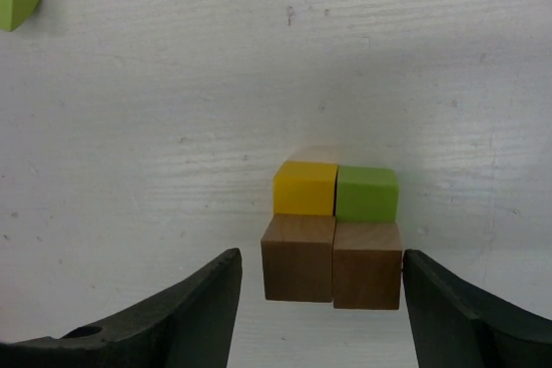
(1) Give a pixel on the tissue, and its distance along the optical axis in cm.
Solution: There isn't a tissue in this view.
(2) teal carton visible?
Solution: no
(3) What distance separates the yellow cube from the camera? Reply in plain English.
Solution: Looking through the camera, the yellow cube is about 15 centimeters away.
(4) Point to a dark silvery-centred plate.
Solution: I don't see any dark silvery-centred plate in this image.
(5) Where in the image can you see a lime green cube?
Solution: x=367, y=194
